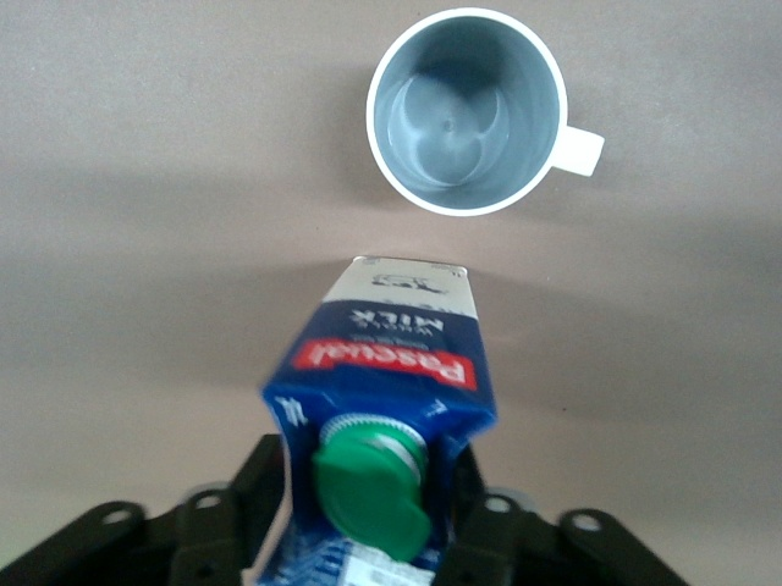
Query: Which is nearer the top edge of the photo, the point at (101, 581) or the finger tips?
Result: the finger tips
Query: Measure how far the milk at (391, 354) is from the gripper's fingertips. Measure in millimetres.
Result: 52 millimetres
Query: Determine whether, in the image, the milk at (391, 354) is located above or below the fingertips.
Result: above
